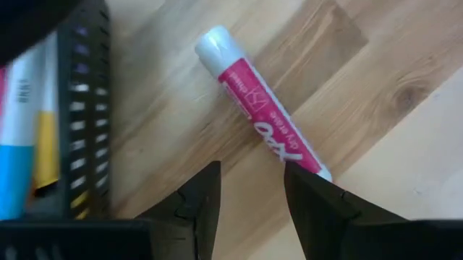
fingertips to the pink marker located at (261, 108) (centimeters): 3.0
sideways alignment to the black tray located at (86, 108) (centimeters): 7.2 to the left
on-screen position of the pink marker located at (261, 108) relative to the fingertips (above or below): above
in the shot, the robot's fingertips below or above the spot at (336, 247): above
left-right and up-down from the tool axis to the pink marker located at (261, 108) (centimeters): 0.3 to the right, 2.8 up
